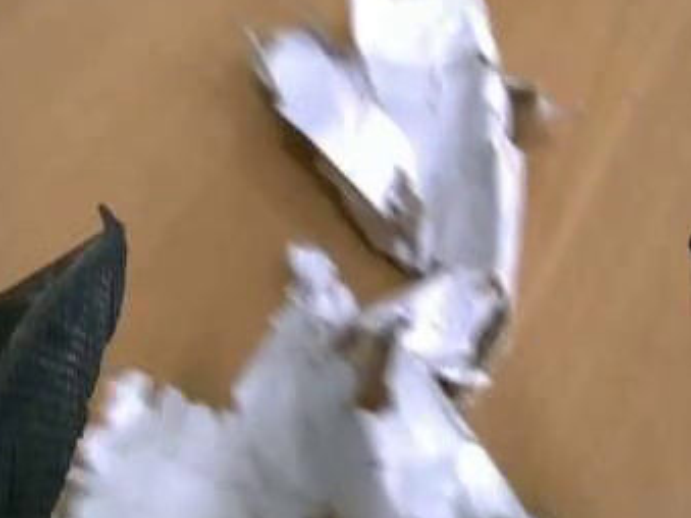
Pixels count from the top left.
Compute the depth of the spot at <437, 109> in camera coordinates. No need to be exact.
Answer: 261 mm
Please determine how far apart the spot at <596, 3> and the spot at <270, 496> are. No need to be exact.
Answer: 255 mm
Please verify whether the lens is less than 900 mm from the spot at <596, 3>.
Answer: yes
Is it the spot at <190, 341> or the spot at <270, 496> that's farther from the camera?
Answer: the spot at <190, 341>
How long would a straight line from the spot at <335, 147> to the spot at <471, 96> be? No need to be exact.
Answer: 56 mm
